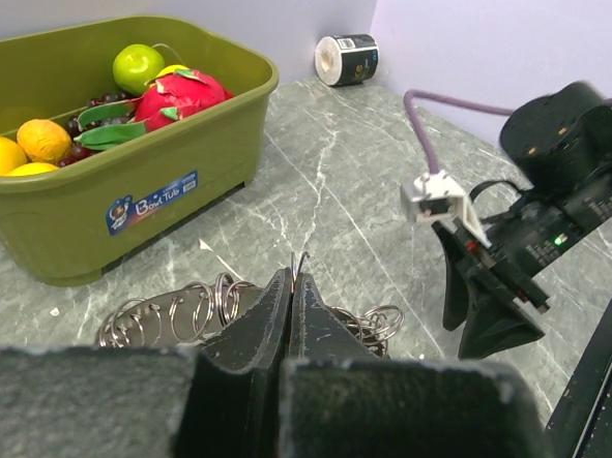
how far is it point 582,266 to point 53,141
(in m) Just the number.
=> 0.760
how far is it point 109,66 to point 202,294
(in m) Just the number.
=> 0.378
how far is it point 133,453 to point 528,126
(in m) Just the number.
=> 0.329
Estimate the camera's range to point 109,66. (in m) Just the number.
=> 0.595
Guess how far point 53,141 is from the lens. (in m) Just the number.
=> 0.530
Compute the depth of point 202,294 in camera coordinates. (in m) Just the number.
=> 0.469
